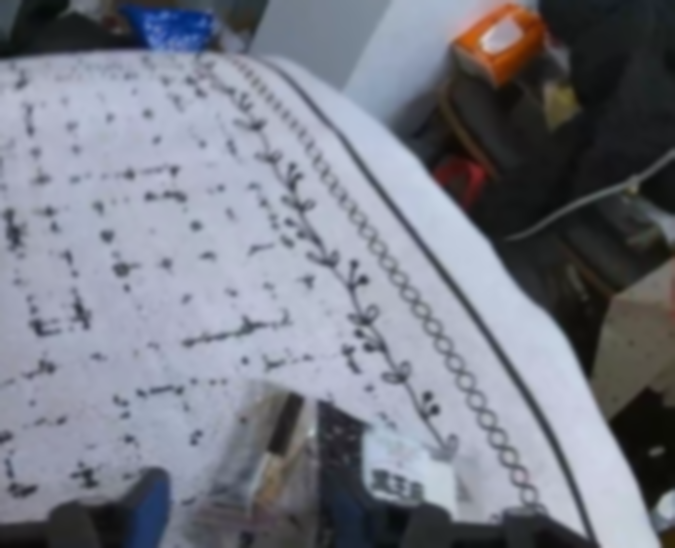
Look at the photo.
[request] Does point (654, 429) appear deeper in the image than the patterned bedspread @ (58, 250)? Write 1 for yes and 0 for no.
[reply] 1
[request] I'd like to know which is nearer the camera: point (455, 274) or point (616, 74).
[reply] point (455, 274)
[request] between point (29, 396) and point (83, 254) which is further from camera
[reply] point (83, 254)
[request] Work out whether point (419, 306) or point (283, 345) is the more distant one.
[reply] point (419, 306)
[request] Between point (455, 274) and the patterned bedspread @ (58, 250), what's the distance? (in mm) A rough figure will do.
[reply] 211 millimeters
